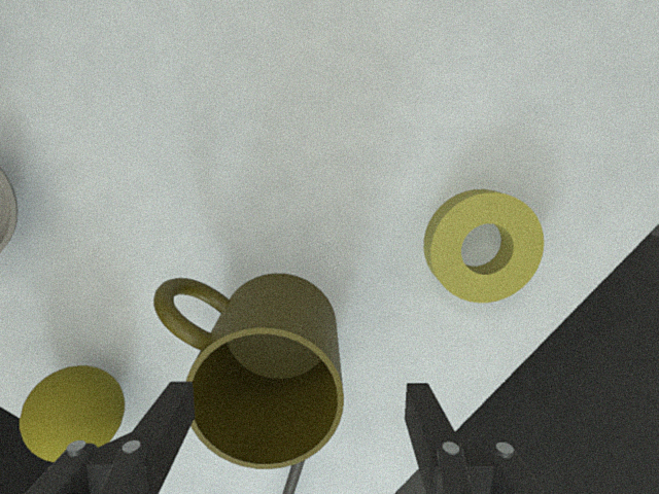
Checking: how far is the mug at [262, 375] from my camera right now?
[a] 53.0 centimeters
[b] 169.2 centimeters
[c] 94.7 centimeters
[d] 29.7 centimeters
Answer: d
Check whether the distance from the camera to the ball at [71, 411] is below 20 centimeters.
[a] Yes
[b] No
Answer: b
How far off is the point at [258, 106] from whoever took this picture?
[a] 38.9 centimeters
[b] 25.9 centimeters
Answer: b
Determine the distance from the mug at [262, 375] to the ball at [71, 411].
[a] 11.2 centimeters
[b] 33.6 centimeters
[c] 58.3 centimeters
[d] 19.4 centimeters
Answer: a
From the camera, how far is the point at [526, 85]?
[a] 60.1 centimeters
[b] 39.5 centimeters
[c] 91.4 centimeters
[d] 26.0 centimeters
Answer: d
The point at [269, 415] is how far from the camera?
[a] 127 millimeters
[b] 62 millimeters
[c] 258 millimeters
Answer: c
